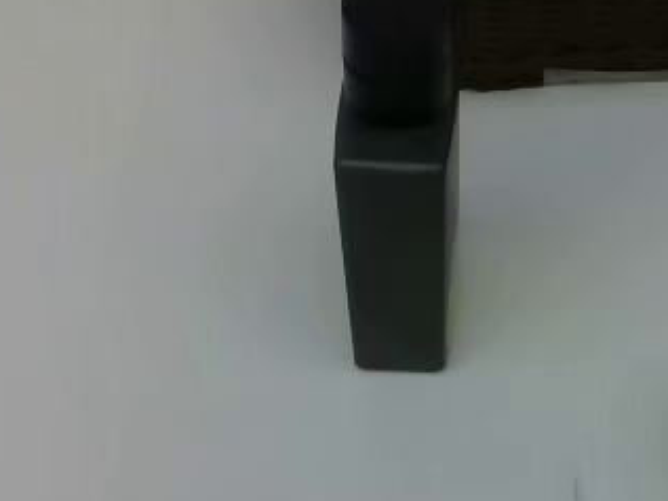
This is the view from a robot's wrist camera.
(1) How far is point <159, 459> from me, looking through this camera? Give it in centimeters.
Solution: Maybe 43.9 cm.
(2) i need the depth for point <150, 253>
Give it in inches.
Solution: I'd estimate 19.9 in.
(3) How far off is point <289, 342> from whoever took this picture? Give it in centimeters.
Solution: Depth: 46.9 cm.
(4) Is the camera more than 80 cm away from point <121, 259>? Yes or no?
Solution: no
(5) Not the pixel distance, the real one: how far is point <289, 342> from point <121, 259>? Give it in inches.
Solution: About 3.1 in apart.
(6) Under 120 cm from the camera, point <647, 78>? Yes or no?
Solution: yes
